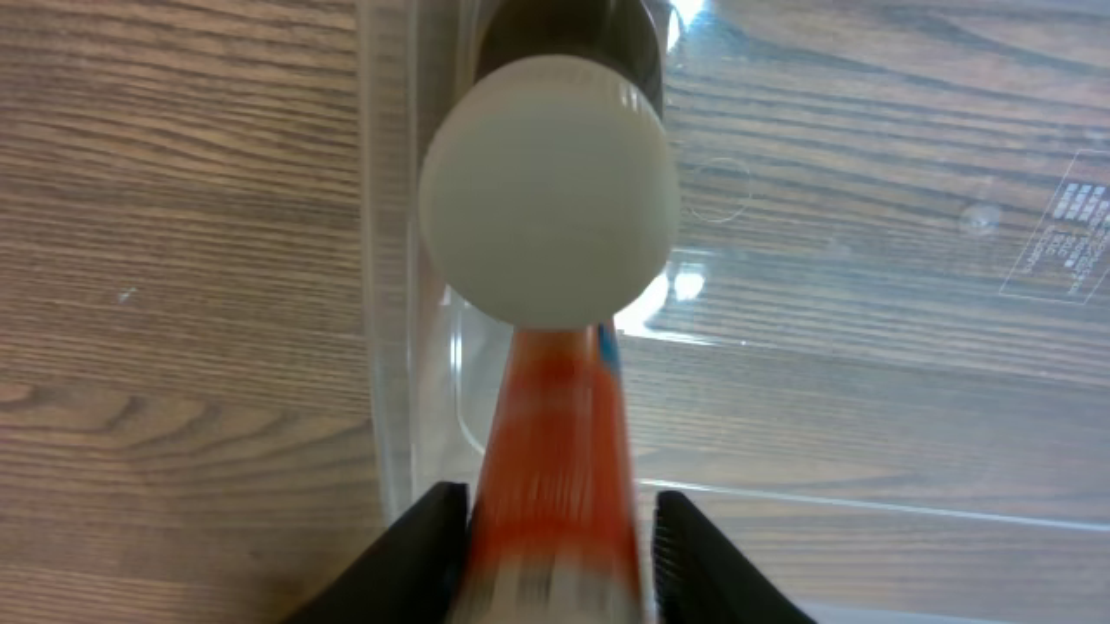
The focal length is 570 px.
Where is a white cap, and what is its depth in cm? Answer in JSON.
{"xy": [548, 179], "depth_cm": 5.8}
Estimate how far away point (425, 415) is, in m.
0.224
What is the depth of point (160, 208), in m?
0.185
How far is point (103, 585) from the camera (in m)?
0.287
